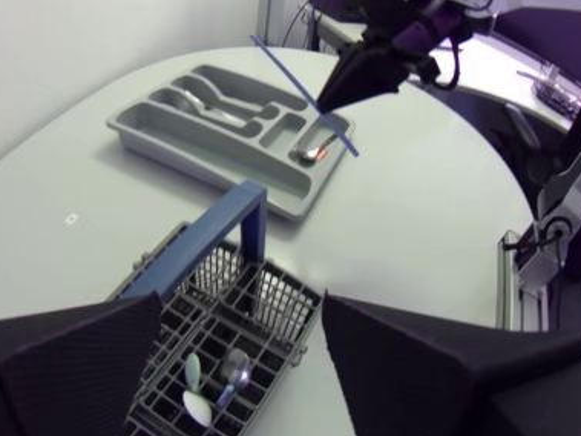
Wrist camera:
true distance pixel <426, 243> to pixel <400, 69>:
28.4 cm
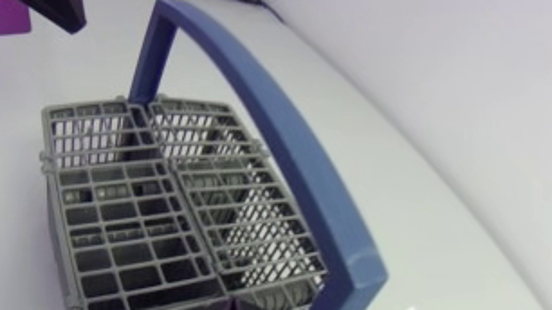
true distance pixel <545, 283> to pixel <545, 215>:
10.6 cm
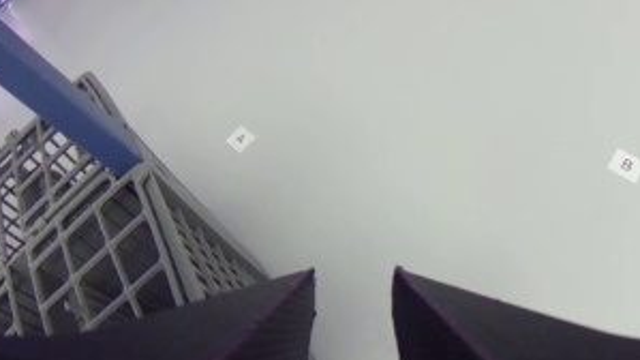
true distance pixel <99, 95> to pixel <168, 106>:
18.3 cm
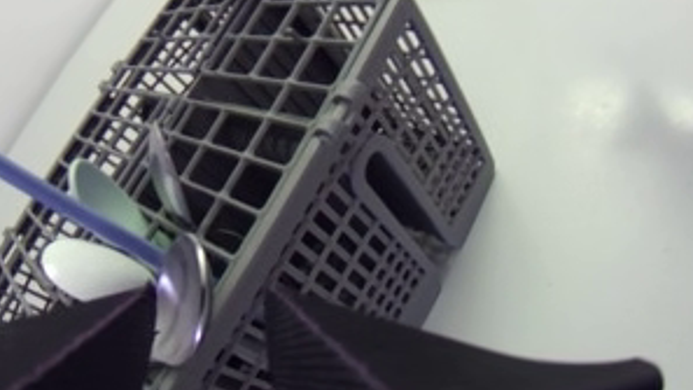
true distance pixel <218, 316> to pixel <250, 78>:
8.2 cm
